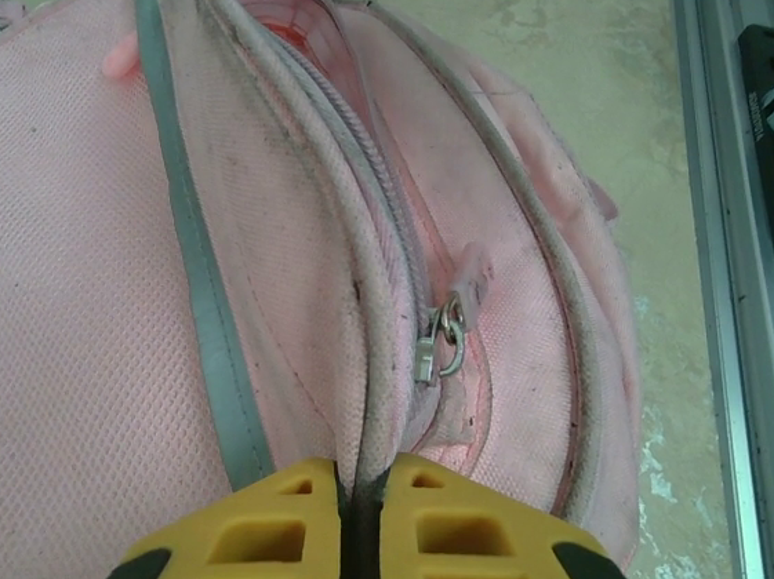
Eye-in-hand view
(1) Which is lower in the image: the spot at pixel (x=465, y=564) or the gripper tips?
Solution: the spot at pixel (x=465, y=564)
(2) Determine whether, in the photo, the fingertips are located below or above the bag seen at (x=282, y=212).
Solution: below
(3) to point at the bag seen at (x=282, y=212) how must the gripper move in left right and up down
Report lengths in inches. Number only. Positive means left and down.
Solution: (0.5, -1.6)
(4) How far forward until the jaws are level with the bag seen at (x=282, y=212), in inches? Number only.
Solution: 1.0
